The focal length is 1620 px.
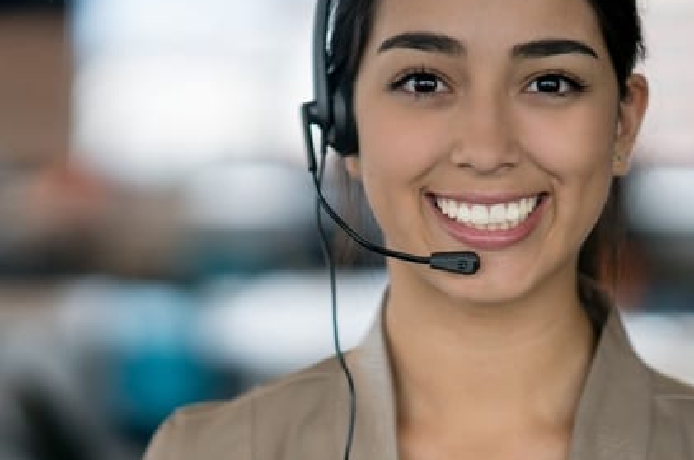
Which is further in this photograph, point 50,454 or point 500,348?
point 50,454

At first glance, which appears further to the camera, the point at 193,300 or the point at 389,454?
the point at 193,300

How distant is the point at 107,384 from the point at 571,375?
331cm

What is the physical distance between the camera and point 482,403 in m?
1.37

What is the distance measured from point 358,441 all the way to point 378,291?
284 millimetres

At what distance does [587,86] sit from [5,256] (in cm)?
622

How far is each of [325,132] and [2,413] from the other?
206cm

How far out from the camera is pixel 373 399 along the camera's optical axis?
4.50ft

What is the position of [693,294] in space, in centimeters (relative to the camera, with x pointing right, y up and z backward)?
(171, -32, -808)

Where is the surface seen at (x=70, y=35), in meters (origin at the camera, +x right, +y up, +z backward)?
(-1.93, 1.35, -11.23)

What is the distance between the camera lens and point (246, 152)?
38.4 feet

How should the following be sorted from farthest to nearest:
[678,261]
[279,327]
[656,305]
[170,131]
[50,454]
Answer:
[170,131]
[678,261]
[656,305]
[279,327]
[50,454]

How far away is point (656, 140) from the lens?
1.60 m

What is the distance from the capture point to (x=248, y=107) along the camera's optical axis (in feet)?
39.1

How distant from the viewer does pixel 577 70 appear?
1.29 m

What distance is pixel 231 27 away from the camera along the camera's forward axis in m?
11.8

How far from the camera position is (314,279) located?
612cm

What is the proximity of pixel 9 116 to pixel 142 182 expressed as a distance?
1159 millimetres

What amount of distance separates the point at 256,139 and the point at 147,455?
34.7 ft

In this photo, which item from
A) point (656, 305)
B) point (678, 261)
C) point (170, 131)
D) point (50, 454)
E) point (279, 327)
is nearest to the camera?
point (50, 454)

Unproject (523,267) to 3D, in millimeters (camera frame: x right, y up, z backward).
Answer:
(139, -30, -1286)

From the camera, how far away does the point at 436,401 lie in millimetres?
1382

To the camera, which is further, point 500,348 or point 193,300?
point 193,300
